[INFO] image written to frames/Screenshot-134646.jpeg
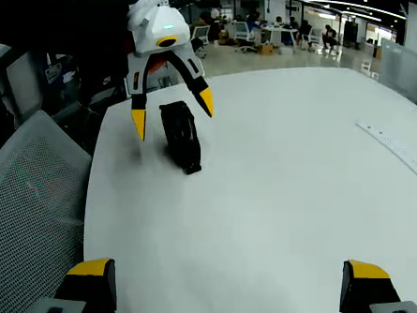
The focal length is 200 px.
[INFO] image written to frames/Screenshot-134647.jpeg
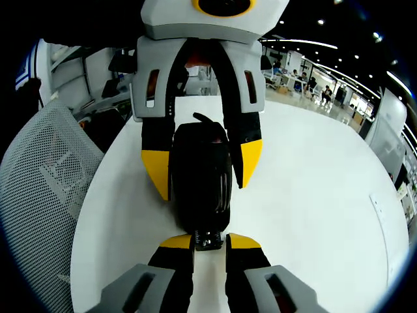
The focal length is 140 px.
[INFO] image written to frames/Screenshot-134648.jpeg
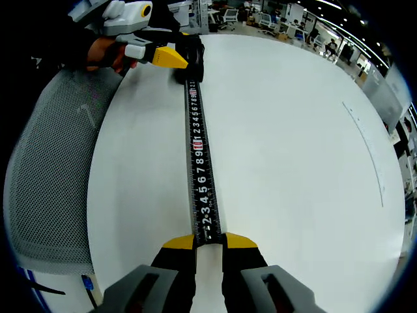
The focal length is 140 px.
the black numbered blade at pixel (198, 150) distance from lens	136 millimetres
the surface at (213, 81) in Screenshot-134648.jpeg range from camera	214 millimetres
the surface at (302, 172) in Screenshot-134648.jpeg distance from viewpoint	149 millimetres
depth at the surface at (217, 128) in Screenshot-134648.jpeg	173 millimetres
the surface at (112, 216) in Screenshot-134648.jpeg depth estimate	131 millimetres
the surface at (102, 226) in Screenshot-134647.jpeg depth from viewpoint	121 millimetres
